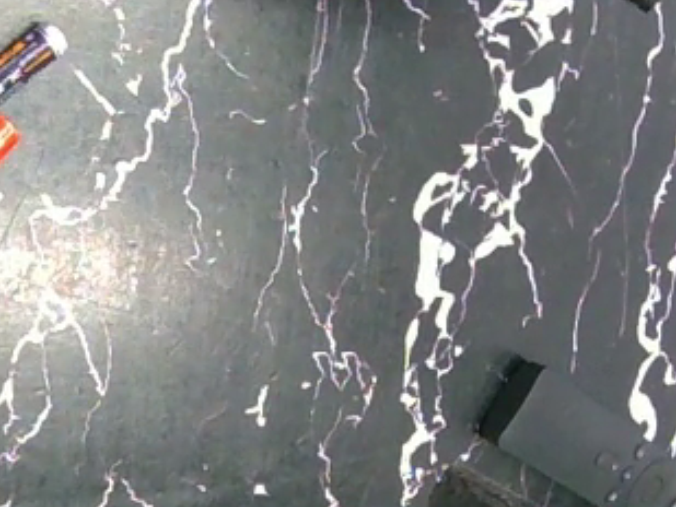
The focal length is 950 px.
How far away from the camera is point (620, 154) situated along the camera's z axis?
16.22 inches

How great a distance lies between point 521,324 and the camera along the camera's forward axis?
0.41m

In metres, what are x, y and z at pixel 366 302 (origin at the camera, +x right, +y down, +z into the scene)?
(0.009, 0.018, 0.353)

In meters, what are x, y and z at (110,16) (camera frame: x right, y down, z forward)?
(-0.065, -0.067, 0.269)

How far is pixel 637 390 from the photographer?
46.6cm

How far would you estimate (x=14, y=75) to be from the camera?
0.25 metres

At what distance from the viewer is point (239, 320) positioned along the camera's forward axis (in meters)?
0.32

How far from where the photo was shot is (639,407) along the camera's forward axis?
18.55 inches

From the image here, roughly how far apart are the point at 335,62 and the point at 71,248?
10.6 centimetres

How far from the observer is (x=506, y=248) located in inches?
15.30

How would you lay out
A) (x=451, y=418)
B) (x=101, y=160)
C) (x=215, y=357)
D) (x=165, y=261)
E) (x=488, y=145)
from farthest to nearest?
(x=451, y=418)
(x=488, y=145)
(x=215, y=357)
(x=165, y=261)
(x=101, y=160)

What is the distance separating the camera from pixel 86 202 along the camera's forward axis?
0.911ft

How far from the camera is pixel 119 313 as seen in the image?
0.962ft

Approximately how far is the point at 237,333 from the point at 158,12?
0.11 metres

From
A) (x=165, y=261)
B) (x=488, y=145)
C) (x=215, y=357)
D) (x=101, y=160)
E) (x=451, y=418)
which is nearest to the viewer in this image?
(x=101, y=160)

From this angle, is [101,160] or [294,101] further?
[294,101]

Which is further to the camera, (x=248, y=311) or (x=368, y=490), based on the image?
(x=368, y=490)

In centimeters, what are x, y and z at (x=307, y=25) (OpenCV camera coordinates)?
(-1.1, -7.0, 30.8)

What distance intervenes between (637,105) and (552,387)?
0.382 feet

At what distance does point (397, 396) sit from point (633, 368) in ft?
0.46

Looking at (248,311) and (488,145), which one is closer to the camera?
(248,311)

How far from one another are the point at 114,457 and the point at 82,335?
4.7 cm

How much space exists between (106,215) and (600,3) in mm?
206
